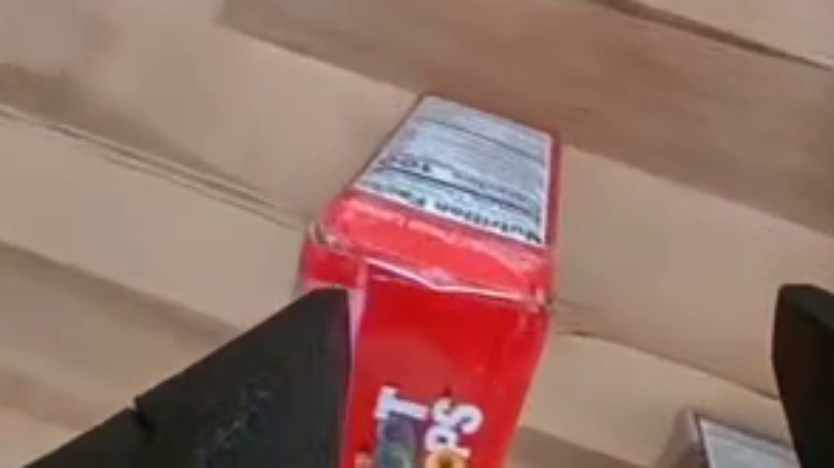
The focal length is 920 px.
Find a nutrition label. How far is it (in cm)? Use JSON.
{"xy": [458, 165], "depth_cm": 19.0}
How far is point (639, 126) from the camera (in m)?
0.259
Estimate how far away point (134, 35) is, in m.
0.269
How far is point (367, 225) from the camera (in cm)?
15.1
